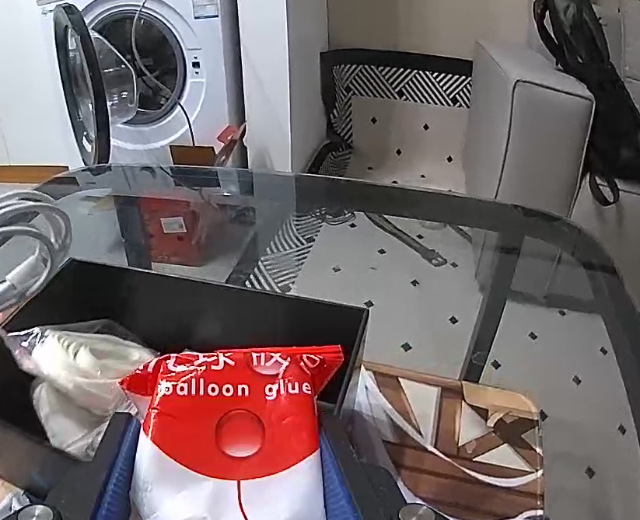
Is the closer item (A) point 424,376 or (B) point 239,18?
(A) point 424,376

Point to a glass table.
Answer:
(591, 317)

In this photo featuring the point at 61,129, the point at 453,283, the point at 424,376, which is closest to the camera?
the point at 424,376

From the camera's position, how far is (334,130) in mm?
1762

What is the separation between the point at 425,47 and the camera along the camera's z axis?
1.56 m

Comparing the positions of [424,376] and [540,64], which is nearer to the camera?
[424,376]

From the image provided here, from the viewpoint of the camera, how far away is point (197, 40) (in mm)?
1138

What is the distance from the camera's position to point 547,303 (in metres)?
0.40

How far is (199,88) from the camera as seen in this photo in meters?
1.21

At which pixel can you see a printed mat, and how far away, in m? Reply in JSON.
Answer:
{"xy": [451, 457], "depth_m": 0.241}

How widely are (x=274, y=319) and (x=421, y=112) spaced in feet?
5.24

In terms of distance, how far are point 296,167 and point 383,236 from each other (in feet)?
3.12

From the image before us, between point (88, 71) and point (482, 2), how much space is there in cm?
127.9

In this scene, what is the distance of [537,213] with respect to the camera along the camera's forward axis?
0.51 metres

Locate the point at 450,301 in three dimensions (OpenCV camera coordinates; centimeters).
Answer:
(11.5, 3.4, 40.5)

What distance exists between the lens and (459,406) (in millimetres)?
272

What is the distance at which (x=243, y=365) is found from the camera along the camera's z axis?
117mm

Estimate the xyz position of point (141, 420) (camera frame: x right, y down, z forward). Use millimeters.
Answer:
(-45, 41, 110)

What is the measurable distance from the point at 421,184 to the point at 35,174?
147.9 cm
